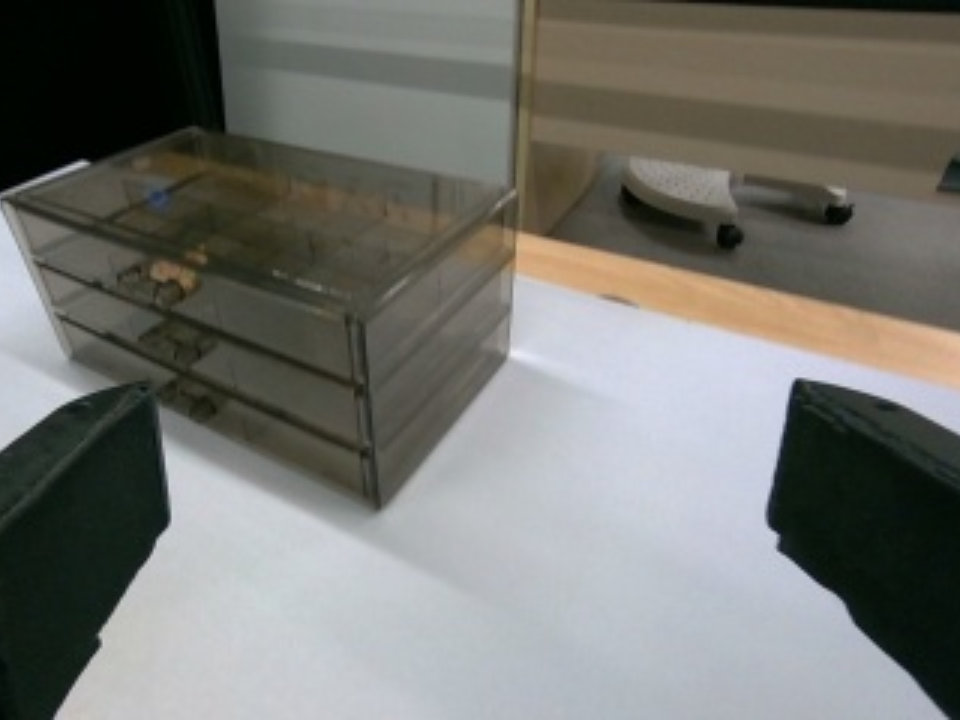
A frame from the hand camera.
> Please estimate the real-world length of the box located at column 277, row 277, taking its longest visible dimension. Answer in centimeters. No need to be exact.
26
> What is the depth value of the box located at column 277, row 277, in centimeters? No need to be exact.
26
